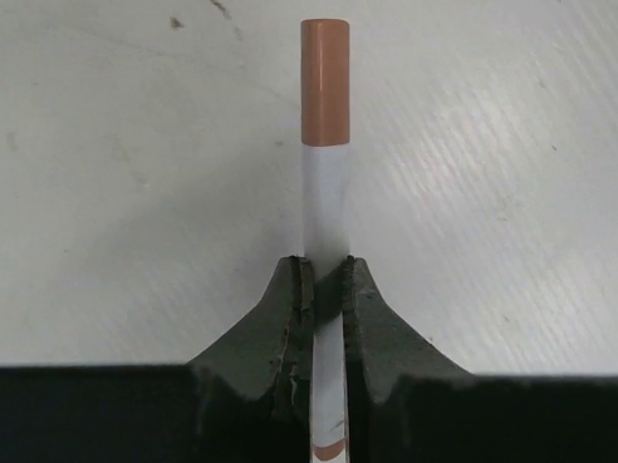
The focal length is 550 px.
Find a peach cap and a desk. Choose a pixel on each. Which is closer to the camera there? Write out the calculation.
Peach cap: pixel (325, 136), depth ≈ 13.0 cm
Desk: pixel (49, 148), depth ≈ 20.9 cm
Comparison: 13.0 < 20.9
Answer: peach cap
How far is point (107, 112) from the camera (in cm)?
20.8
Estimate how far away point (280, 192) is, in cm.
20.7
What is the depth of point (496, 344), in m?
0.207
